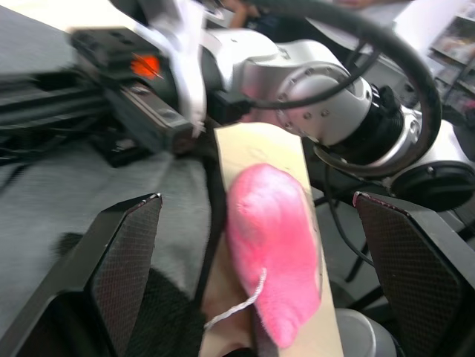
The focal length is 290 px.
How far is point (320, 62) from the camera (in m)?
0.18
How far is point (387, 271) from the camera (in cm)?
8.1
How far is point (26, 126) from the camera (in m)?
0.12
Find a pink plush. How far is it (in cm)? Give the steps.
Pixel: (274, 243)
Endpoints: (253, 166), (294, 337)
Apparent span = sqrt((294 - 253)^2 + (337 - 166)^2) = 176 px
Actual span ≈ 12.1 cm
Distance from the camera = focal length * actual span / apparent span = 290 * 12.1 / 176 = 19.9 cm
